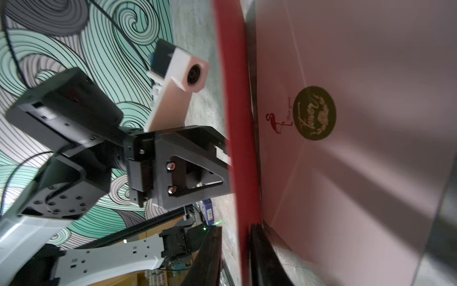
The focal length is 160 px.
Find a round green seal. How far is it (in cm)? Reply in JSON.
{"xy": [315, 109], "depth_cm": 9.4}
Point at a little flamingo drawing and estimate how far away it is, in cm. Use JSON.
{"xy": [270, 116], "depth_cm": 13.3}
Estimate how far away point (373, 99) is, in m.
0.066
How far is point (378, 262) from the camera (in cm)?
8.0
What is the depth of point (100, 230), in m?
0.700
